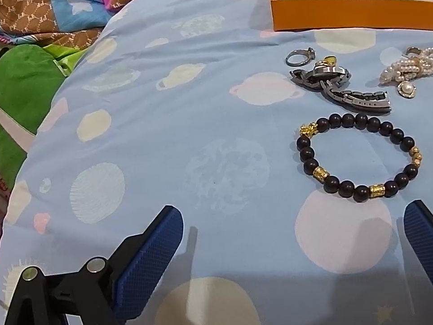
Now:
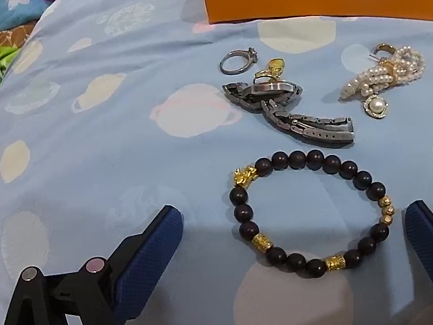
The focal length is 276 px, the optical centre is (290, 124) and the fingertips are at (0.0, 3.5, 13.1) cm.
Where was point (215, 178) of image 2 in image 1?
[284, 133]
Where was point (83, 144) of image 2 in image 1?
[167, 112]
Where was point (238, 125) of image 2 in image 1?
[302, 99]
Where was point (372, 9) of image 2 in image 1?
[405, 22]
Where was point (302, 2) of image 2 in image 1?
[349, 16]
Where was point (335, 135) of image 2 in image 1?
[376, 103]
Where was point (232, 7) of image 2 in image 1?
[294, 18]
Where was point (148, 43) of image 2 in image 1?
[222, 43]
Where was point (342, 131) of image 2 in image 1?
[381, 101]
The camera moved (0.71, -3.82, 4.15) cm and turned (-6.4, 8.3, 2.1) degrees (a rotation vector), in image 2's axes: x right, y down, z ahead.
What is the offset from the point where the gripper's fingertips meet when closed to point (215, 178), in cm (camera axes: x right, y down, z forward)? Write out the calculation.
Match in image 1: (284, 133)
Lens distortion: small
Without the rotation = (284, 133) rotated by (6.4, -8.3, -2.1) degrees = (243, 103)
Parallax in y = 103 − 178 = -75 px
Pixels from centre = 103 − 124 = -21 px
Depth = (focal length × move down − pixels from centre × move ahead) ÷ parallax = (276 × (-3.82) − (-21) × 4.15) ÷ (-75) = (-1054.32 − (-87.15)) ÷ (-75) = -967.17 ÷ (-75) = 12.9 cm
Right of the camera ≈ -3.6 cm
Down from the camera ≈ 2.6 cm
Offset = (right, down, depth) − fingertips = (-3.6, 2.6, 12.9) − (0.0, 3.5, 13.1) = (-3.6, -0.9, -0.2) cm
Between the fingers? maybe
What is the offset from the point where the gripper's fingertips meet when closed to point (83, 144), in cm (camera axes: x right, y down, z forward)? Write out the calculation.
Match in image 1: (167, 112)
Lens distortion: too large to triangulate
Estimated depth ≈ 13.1 cm
Right of the camera ≈ -12.4 cm
Down from the camera ≈ 1.2 cm
Offset = (right, down, depth) − fingertips = (-12.4, 1.2, 13.1) − (0.0, 3.5, 13.1) = (-12.4, -2.3, 0.0) cm
Between the fingers? no
